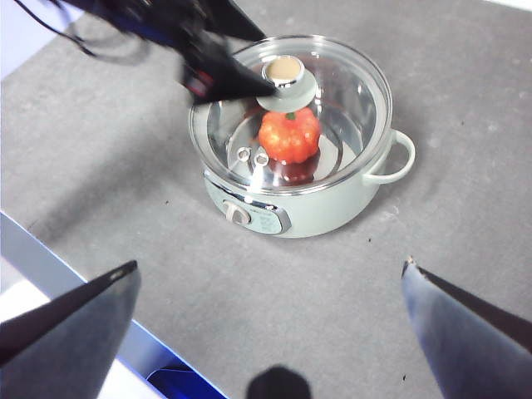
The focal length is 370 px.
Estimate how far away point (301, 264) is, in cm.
49.4
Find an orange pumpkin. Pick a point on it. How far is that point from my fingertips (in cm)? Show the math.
Where the fingertips would meet: at (272, 270), depth ≈ 13.4 cm
Orange pumpkin: at (290, 135), depth ≈ 47.0 cm
Ahead = object depth - fingertip depth = 47.0 - 13.4 = 33.6 cm
Right of the fingertips ≈ 2.2 cm
Down from the fingertips ≈ -10.4 cm
Distance = sqrt(ahead^2 + right^2 + down^2) = sqrt(33.6^2 + 2.2^2 + (-10.4)^2) = 35.2 cm
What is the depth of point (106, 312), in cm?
10.5
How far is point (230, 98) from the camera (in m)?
0.393
